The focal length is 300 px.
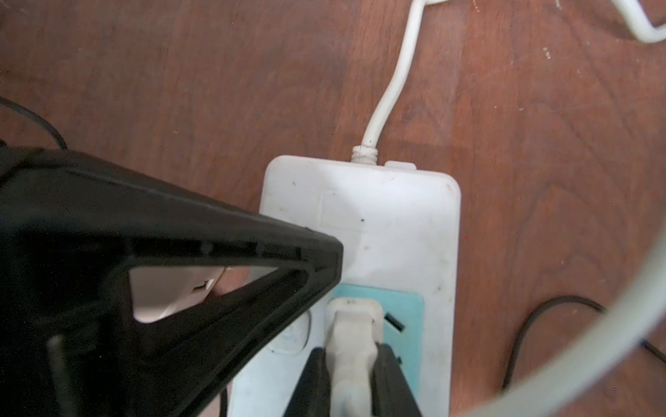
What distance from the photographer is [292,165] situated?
11.7cm

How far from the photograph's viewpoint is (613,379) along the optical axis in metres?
0.119

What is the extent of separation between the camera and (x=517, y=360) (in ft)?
0.410

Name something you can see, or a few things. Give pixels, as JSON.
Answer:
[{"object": "white plug", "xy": [352, 324]}]

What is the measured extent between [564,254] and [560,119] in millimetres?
60

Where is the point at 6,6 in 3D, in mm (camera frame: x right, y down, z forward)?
(-181, -106, 179)

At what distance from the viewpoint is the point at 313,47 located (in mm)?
155

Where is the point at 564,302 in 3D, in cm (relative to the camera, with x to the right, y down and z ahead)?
(10.2, 3.9, 12.5)

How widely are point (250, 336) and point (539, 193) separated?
134 mm

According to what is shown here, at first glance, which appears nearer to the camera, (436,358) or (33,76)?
(436,358)

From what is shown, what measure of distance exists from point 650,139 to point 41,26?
0.320m

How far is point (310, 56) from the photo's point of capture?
15.4 centimetres

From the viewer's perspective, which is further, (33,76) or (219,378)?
(33,76)

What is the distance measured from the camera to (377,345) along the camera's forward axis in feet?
0.309

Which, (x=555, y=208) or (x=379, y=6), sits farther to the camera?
(x=379, y=6)

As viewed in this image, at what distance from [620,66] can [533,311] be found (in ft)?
0.395

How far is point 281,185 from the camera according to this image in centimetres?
11.7

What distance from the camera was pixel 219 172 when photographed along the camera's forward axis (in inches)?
5.98
